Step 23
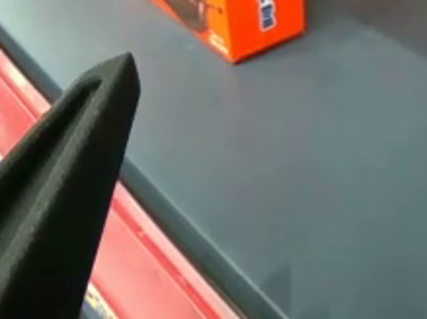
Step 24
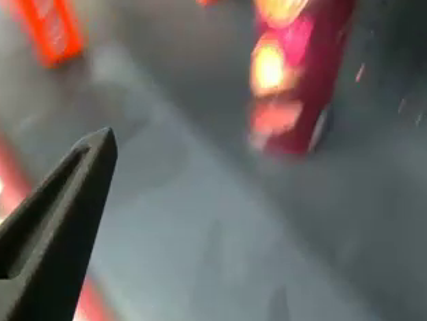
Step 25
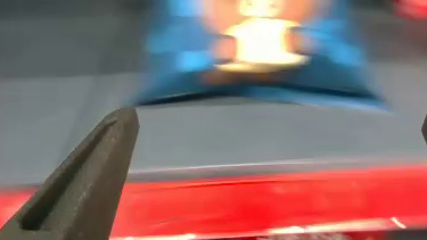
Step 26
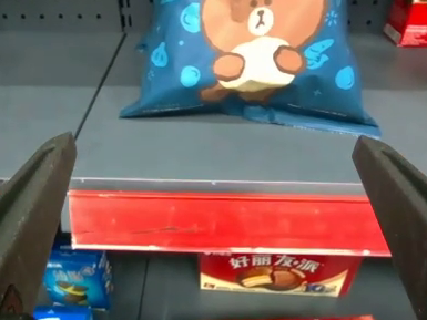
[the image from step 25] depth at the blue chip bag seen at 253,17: 0.26 m
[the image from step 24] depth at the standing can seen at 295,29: 0.27 m
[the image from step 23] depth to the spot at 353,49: 0.28 m
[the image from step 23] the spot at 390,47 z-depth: 0.27 m
